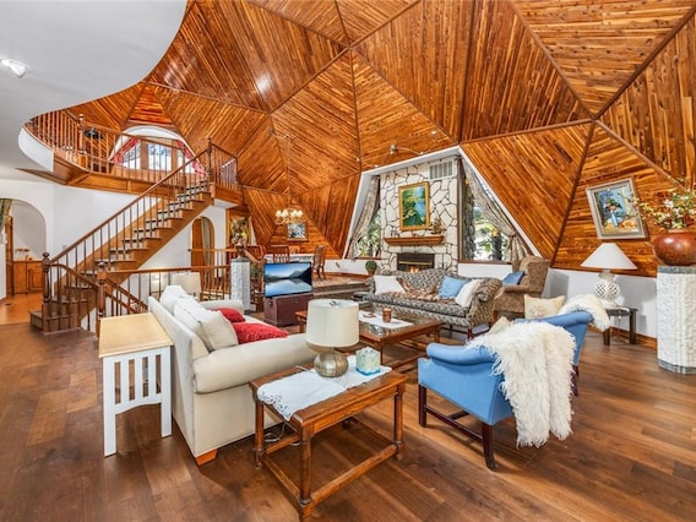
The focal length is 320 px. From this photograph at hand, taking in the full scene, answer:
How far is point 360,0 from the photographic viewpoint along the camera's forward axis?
452 centimetres

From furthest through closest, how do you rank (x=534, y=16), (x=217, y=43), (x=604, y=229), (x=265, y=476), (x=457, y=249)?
1. (x=457, y=249)
2. (x=217, y=43)
3. (x=604, y=229)
4. (x=534, y=16)
5. (x=265, y=476)

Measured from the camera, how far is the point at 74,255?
6.55 meters

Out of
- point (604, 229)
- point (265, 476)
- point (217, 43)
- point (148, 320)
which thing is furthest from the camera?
point (217, 43)

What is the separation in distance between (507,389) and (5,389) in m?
4.37

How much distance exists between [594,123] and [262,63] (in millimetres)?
5499

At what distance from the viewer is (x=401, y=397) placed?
2071 mm

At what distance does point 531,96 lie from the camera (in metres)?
4.39

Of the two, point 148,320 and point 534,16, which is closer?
point 148,320

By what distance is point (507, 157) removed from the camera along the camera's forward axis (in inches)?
210

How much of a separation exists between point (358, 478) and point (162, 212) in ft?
23.1

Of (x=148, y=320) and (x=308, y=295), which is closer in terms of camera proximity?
(x=148, y=320)

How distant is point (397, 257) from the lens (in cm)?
833

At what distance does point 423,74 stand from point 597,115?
2487 millimetres

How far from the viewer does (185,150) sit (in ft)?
37.2

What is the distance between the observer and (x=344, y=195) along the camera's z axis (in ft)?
29.6

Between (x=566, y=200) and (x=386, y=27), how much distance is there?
3791 mm

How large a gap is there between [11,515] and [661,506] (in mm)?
3323

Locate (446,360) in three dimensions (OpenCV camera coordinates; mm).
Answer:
(651, 659, 2139)

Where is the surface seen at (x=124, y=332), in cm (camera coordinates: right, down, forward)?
(-175, 56, 256)

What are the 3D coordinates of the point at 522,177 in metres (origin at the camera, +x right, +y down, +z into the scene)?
(2.89, -1.39, 5.35)

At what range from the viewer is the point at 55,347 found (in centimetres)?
442

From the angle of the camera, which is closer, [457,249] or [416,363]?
[416,363]
